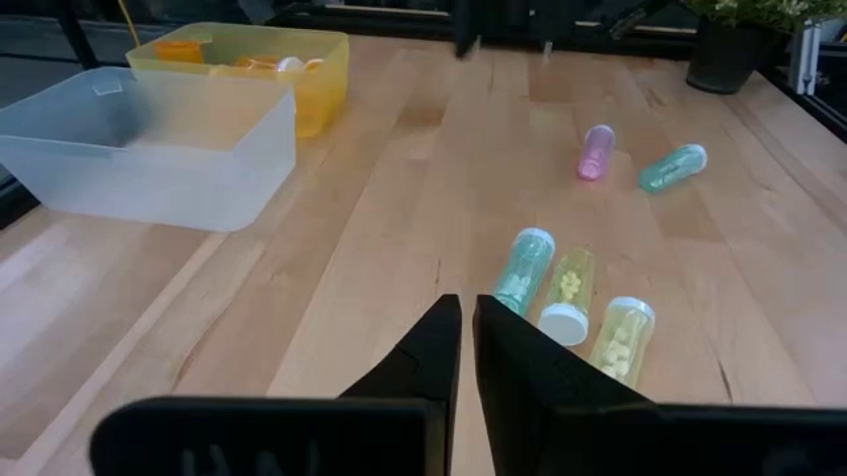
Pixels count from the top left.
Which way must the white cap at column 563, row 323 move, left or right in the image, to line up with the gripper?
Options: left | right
left
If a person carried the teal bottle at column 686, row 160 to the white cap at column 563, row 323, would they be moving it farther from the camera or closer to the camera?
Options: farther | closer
closer
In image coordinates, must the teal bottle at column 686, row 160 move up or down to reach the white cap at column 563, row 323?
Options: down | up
down
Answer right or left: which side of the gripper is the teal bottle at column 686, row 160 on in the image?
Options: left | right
right
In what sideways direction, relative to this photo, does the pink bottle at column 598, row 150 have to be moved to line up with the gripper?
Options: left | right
left
